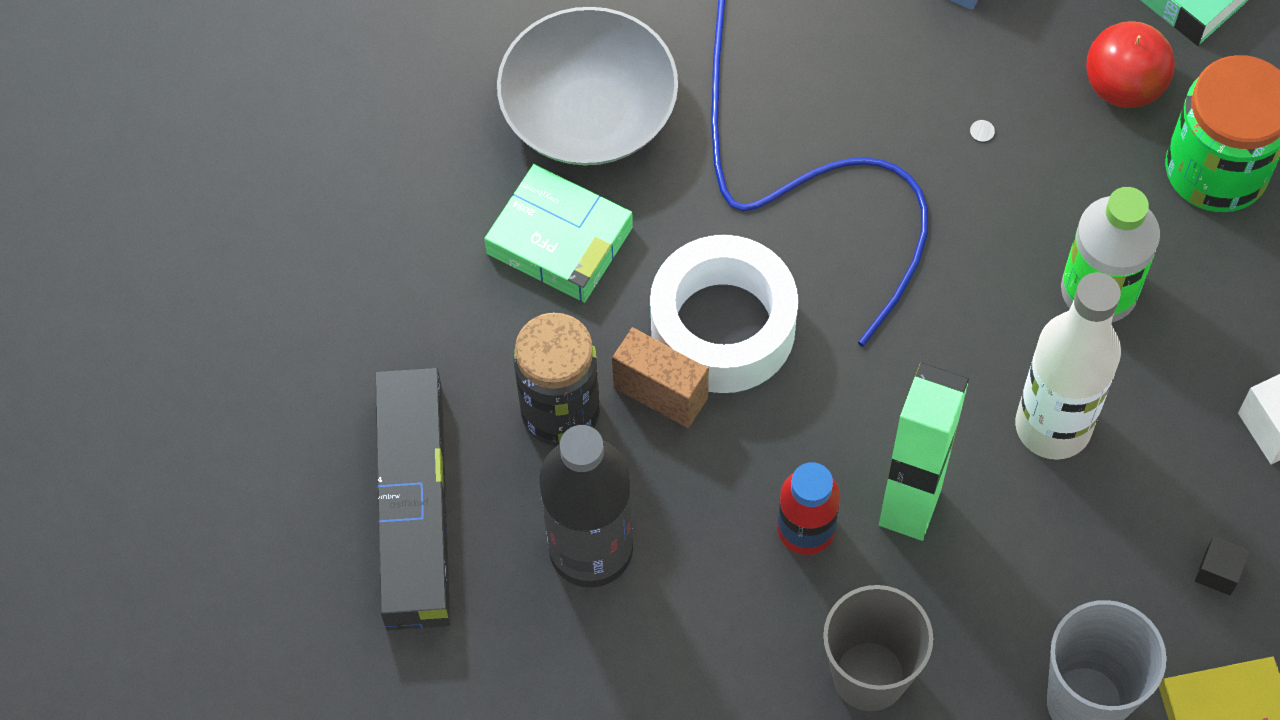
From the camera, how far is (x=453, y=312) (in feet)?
6.580

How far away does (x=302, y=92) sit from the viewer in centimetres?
209.3

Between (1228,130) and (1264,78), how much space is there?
5.6 cm

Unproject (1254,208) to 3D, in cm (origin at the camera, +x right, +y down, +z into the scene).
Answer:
(49.7, -12.2, 203.4)

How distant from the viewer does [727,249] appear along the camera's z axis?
1972 mm

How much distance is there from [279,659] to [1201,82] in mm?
834

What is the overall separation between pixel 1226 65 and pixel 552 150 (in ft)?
1.765

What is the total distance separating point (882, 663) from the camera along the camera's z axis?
187.4cm

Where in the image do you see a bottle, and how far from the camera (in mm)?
[1114,246], 1896 mm

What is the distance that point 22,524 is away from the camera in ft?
6.348

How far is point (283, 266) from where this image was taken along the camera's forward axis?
2.025 metres

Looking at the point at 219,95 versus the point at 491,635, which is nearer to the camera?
the point at 491,635

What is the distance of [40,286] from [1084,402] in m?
0.831

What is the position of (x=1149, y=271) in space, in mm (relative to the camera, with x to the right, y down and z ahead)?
(407, -71, 2012)

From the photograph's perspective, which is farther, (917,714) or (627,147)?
(627,147)

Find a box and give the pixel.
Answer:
[411, 499]

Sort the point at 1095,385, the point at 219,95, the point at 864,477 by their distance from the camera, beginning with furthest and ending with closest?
the point at 219,95 → the point at 864,477 → the point at 1095,385

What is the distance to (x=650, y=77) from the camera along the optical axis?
6.805ft

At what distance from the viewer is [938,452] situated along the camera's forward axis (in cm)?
176.3
